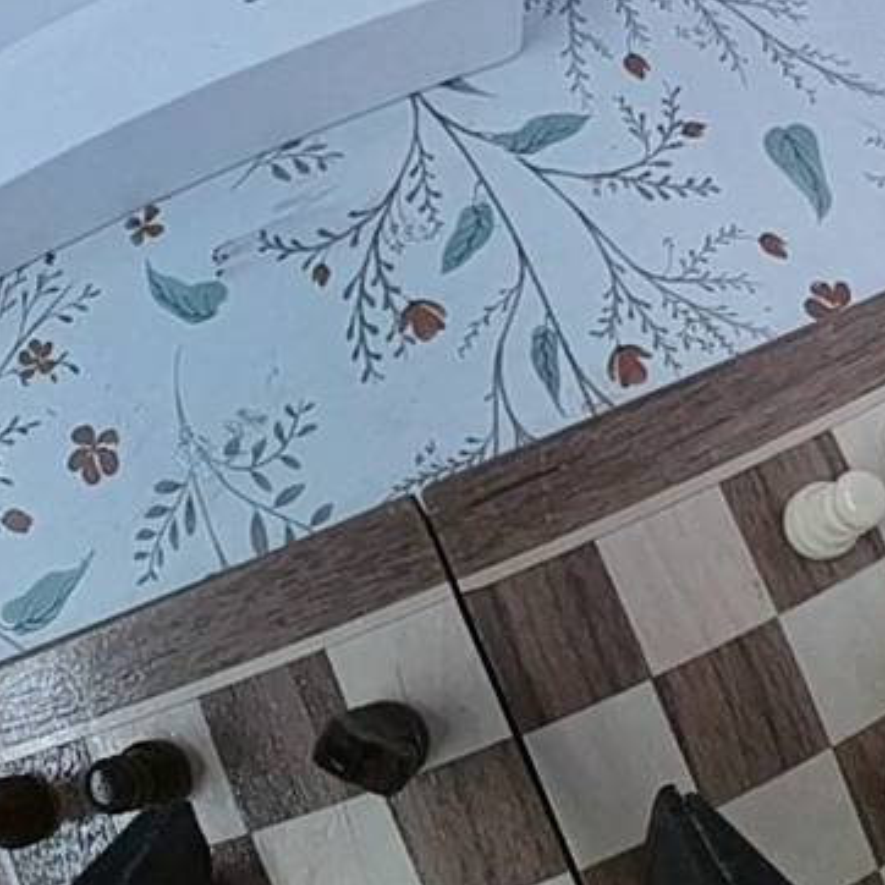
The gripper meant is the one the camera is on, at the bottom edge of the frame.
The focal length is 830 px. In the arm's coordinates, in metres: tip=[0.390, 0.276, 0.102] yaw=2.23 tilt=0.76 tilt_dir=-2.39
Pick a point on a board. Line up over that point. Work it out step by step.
Board: at (663, 644)
Spot straight below the gripper: (448, 783)
Gap right in the image ≈ 0.044 m
Gap up in the image ≈ 0.027 m
Image right, in the arm's axes = (cos(yaw), sin(yaw)) = (cos(2.23), sin(2.23)) = (-0.612, 0.790)
Image up, in the arm's axes = (-sin(yaw), cos(yaw)) = (-0.790, -0.612)
Move = gap right · image right + gap up · image up = 0.044 · (-0.612, 0.790) + 0.027 · (-0.790, -0.612) = (-0.048, 0.018) m
Goal = tip + move = (0.390, 0.276) + (-0.048, 0.018) = (0.342, 0.294) m
Length of the move = √((-0.048)² + 0.018²) = 0.051 m
Lined up before the move (within 0.02 m)? 0.051 ≥ 0.02, so no
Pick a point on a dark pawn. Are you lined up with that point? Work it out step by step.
Dark pawn: at (147, 776)
Spot straight below the gripper: (448, 783)
Gap right in the image ≈ -0.057 m
Gap up in the image ≈ 0.002 m
Image right, in the arm's axes = (cos(yaw), sin(yaw)) = (cos(2.23), sin(2.23)) = (-0.612, 0.790)
Image up, in the arm's axes = (-sin(yaw), cos(yaw)) = (-0.790, -0.612)
Move = gap right · image right + gap up · image up = -0.057 · (-0.612, 0.790) + 0.002 · (-0.790, -0.612) = (0.033, -0.046) m
Goal = tip + move = (0.390, 0.276) + (0.033, -0.046) = (0.423, 0.230) m
Length of the move = √(0.033² + (-0.046)²) = 0.057 m
Lined up (within 0.02 m)? 0.057 ≥ 0.02, so no
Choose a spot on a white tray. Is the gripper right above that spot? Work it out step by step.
White tray: at (18, 45)
Spot straight below the gripper: (448, 783)
Gap right in the image ≈ -0.149 m
Gap up in the image ≈ 0.233 m
Image right, in the arm's axes = (cos(yaw), sin(yaw)) = (cos(2.23), sin(2.23)) = (-0.612, 0.790)
Image up, in the arm's axes = (-sin(yaw), cos(yaw)) = (-0.790, -0.612)
Move = gap right · image right + gap up · image up = -0.149 · (-0.612, 0.790) + 0.233 · (-0.790, -0.612) = (-0.093, -0.260) m
Goal = tip + move = (0.390, 0.276) + (-0.093, -0.260) = (0.297, 0.016) m
Length of the move = √((-0.093)² + (-0.260)²) = 0.276 m
Lined up (within 0.02 m)? 0.276 ≥ 0.02, so no
